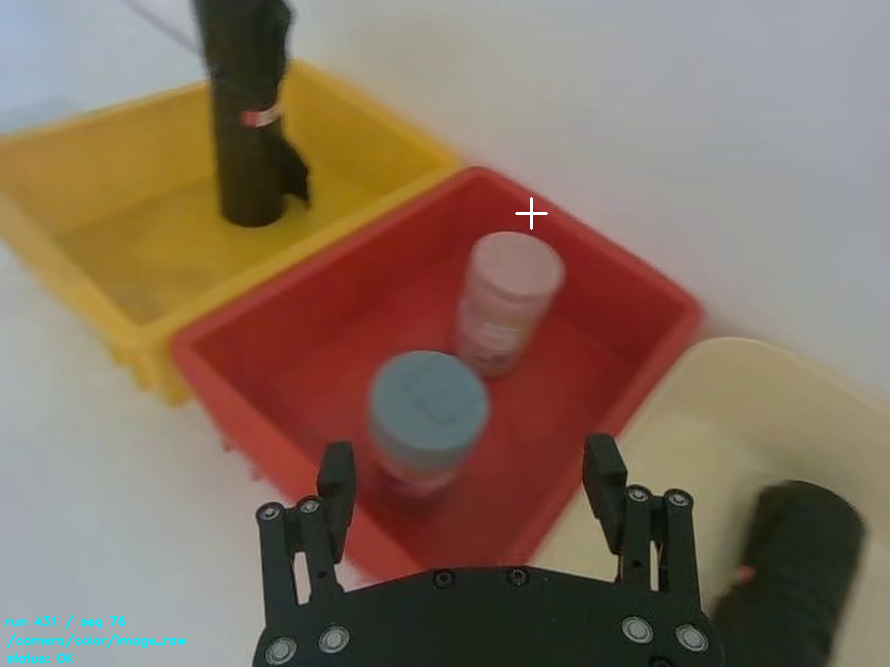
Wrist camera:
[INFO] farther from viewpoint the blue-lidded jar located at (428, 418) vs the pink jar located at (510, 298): The pink jar.
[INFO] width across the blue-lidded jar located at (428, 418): 0.05 m.
